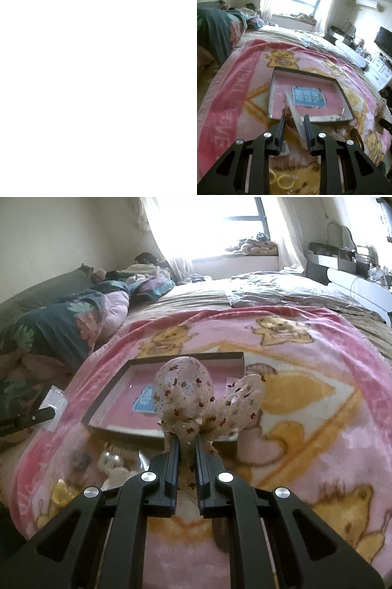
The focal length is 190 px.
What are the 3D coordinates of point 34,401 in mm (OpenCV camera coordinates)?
(-567, 29, 469)

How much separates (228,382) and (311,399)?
0.171 meters

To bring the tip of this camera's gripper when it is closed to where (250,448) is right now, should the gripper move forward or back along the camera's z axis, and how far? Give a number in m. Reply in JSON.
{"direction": "forward", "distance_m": 0.130}

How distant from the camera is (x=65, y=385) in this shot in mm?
609

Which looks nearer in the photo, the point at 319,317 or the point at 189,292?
the point at 319,317

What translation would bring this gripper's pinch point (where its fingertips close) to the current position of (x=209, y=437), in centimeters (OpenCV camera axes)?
(1.6, -0.6, 0.4)

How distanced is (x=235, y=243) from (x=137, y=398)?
9.667 feet

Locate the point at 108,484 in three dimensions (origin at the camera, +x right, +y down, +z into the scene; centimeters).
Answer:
(-12.2, 13.0, 21.8)

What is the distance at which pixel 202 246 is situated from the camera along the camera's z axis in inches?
86.96

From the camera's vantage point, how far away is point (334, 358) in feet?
1.170

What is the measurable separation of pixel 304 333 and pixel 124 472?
1.849ft

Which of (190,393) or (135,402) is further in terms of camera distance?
(135,402)

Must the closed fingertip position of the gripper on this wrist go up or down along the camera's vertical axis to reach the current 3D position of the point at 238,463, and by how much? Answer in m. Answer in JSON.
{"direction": "down", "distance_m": 0.061}

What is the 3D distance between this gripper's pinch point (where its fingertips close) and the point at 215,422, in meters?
0.027

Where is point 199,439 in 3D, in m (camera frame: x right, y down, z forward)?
(0.002, 0.031, 0.120)

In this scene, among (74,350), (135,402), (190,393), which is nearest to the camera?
(190,393)

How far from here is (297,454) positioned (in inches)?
8.91

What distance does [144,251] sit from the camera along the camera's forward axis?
208.7 cm

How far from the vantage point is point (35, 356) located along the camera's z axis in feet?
1.466

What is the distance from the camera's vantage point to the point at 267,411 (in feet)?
0.988

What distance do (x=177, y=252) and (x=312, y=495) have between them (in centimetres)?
284.3

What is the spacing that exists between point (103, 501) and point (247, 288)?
3.798 ft

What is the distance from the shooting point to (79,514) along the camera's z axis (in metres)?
0.049

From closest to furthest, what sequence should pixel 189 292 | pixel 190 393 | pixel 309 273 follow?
pixel 190 393
pixel 189 292
pixel 309 273

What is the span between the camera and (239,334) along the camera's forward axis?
0.525 meters

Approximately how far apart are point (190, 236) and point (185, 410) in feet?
10.232

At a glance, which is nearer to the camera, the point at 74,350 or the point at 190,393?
the point at 190,393
